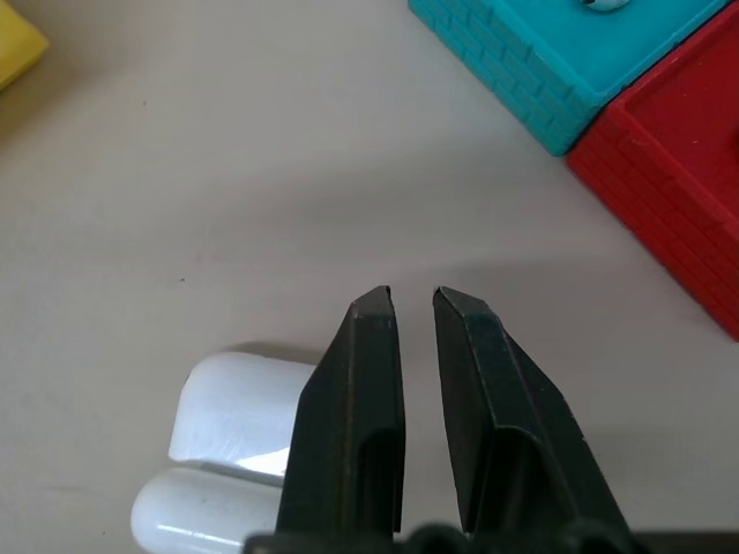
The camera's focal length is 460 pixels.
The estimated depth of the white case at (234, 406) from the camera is 13.1 centimetres.
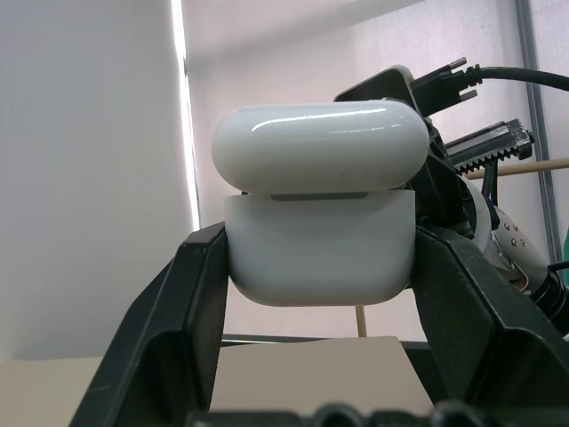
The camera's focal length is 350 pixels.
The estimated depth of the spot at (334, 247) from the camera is 8.9 centimetres.
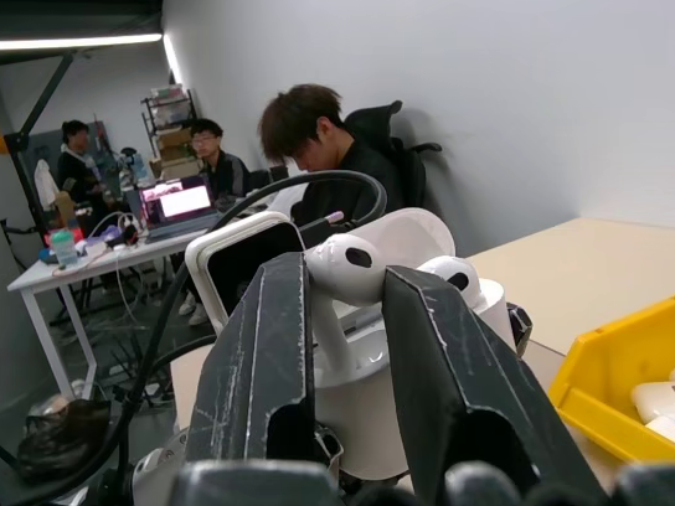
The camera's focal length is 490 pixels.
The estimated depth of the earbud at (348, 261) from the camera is 9.9 centimetres.
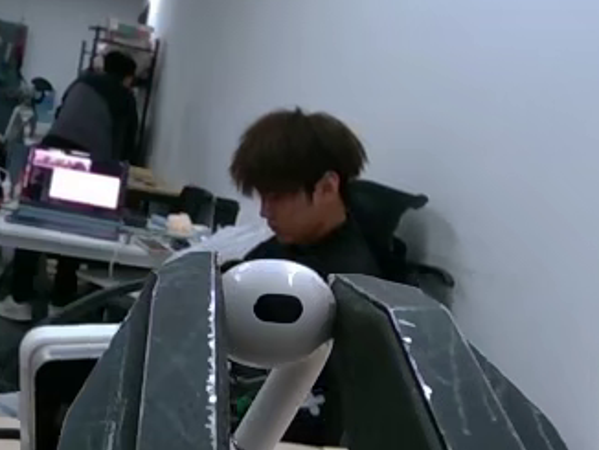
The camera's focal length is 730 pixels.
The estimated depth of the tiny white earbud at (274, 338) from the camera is 10.1 centimetres.
